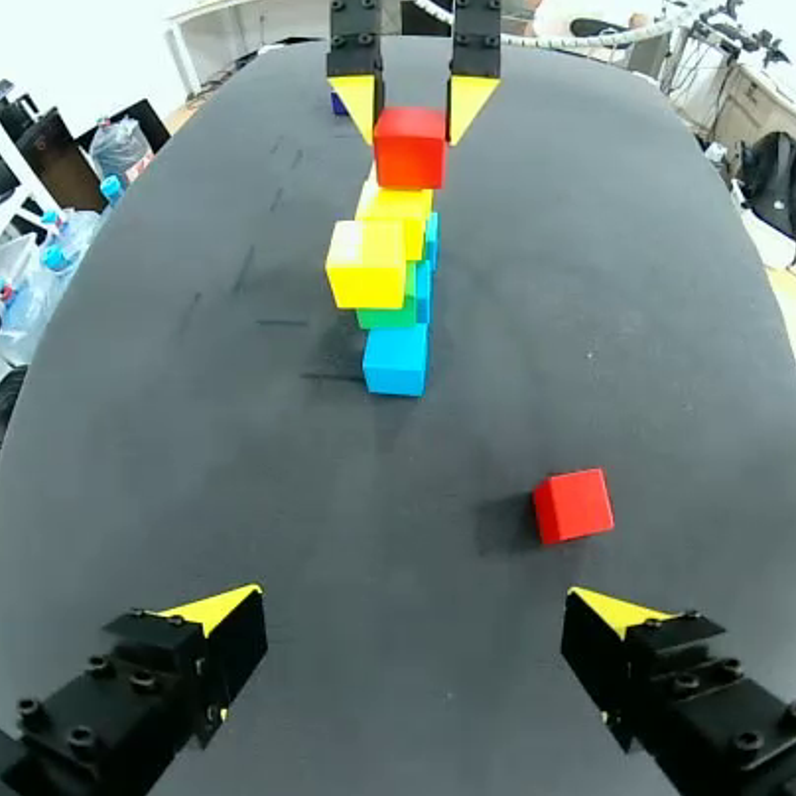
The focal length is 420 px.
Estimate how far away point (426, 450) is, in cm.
22.5
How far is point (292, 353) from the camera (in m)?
0.24
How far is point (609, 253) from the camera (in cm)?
27.1
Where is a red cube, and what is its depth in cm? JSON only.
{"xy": [572, 501], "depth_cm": 18.6}
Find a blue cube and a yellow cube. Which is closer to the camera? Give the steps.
Blue cube: pixel (397, 355), depth ≈ 20.8 cm
Yellow cube: pixel (365, 265), depth ≈ 15.6 cm
Depths: 15.6 < 20.8
Answer: yellow cube
